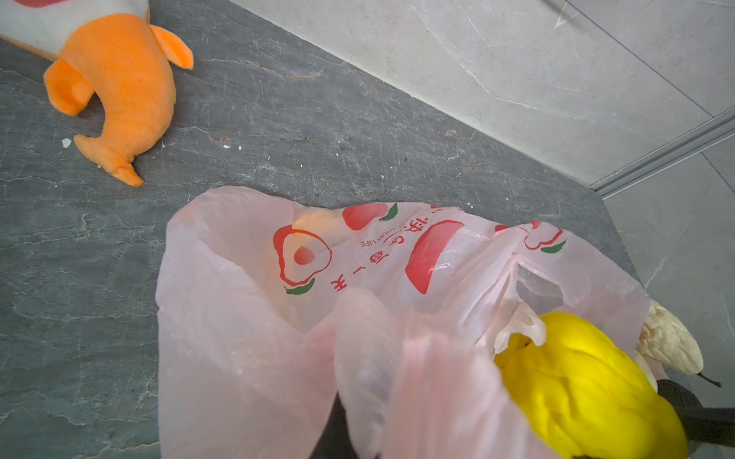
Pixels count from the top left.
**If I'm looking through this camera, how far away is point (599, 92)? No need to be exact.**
About 52 cm

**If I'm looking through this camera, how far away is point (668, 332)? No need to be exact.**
About 33 cm

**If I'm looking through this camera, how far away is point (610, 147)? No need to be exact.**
About 62 cm

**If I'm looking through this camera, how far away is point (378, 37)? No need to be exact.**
About 47 cm

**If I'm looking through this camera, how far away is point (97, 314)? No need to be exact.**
About 19 cm

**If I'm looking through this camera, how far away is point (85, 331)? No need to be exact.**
About 19 cm

